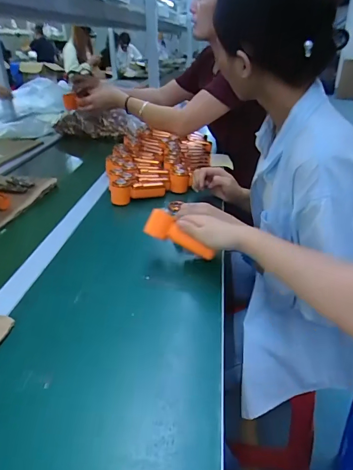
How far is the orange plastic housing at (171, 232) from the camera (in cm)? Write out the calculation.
Opposite edges: (146, 222), (215, 251)
Actual size ≈ 12.6 cm
Apparent size = √((215 − 146)² + (251 − 222)²) = 75 px
Focal length ≈ 360 px
Distance from the camera = focal length × actual size ÷ apparent size = 360 × 12.6 ÷ 75 = 60.5 cm
